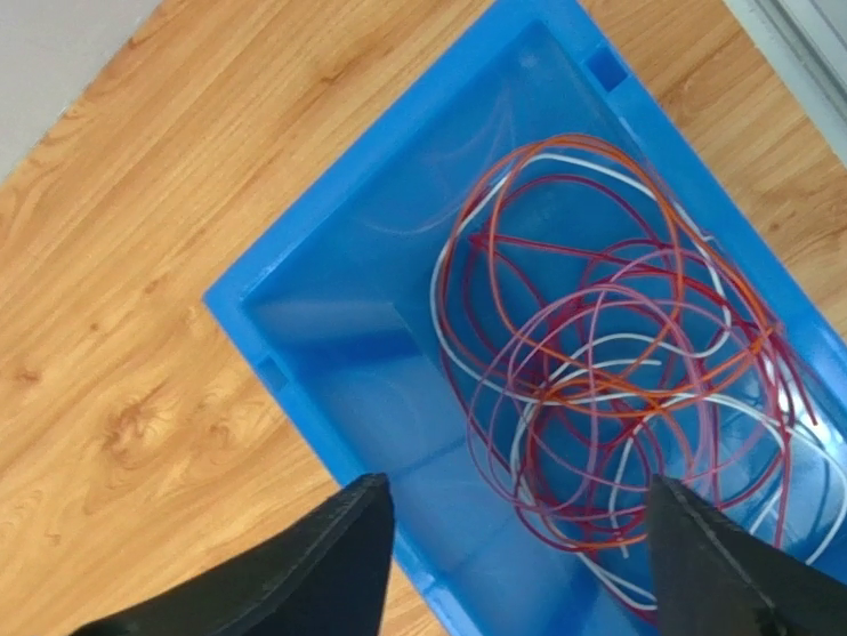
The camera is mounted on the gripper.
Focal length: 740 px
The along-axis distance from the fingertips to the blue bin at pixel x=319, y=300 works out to 12.7 cm.
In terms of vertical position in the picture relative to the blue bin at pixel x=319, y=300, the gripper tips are further down.
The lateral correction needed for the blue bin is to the left.
